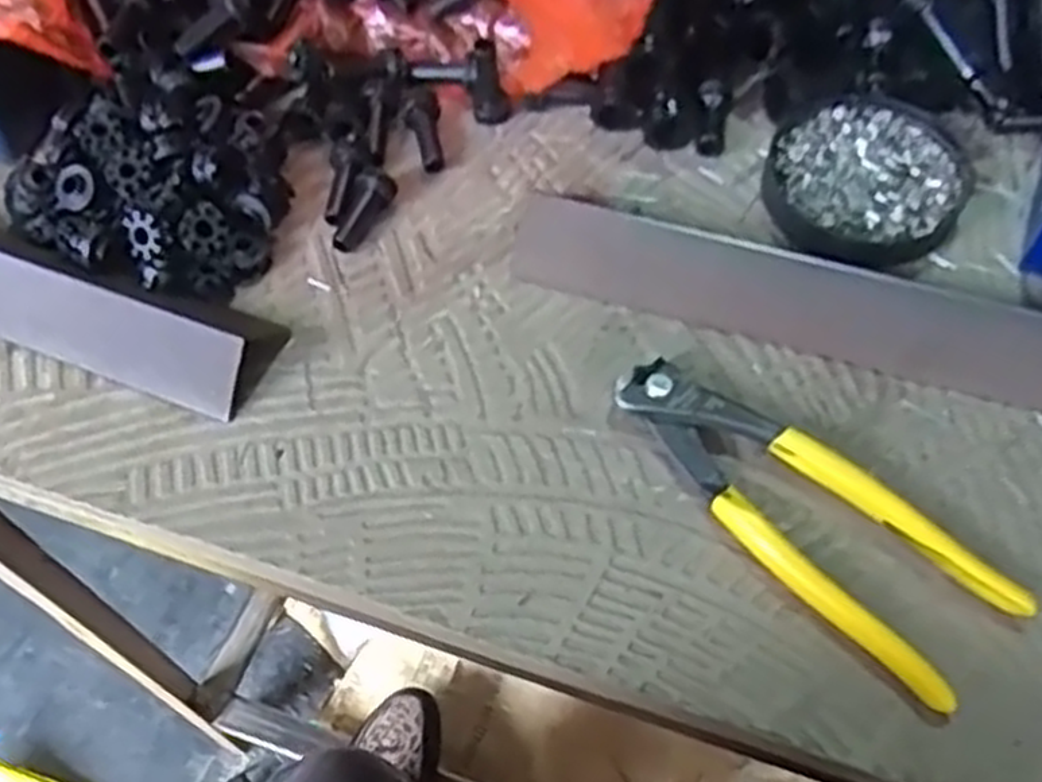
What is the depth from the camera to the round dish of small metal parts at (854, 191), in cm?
43.5
